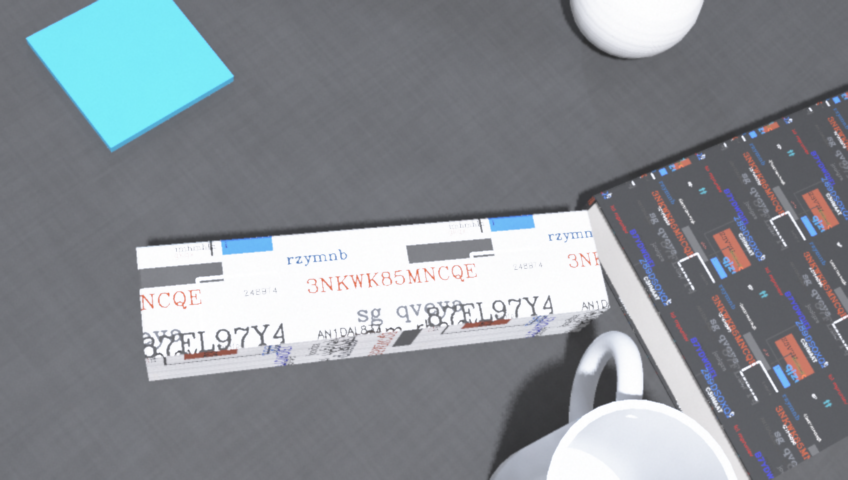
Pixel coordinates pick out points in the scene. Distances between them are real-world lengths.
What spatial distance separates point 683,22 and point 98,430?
32.7cm

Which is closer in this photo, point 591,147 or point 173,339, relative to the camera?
point 173,339

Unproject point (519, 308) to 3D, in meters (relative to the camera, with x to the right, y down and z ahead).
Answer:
(0.040, 0.029, 0.428)

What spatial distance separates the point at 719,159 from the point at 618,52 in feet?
0.24

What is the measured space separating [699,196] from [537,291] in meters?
0.10

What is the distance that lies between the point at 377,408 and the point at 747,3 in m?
0.32

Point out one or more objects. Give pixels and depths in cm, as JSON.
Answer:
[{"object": "mug", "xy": [619, 431], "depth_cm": 40.7}]

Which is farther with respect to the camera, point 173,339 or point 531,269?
point 531,269

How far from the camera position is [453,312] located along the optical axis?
0.42 meters

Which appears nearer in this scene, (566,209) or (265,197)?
(265,197)

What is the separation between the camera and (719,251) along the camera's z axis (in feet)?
1.54

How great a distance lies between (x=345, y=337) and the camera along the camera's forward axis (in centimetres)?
41.0

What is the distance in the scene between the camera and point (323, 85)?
49.2 cm

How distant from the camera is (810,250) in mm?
482

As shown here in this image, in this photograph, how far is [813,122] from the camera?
0.51m

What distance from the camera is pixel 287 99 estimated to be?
48.5 centimetres

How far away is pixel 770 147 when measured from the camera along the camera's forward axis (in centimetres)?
49.8

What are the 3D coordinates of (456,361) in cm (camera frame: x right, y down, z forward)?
(1.5, 5.5, 45.7)
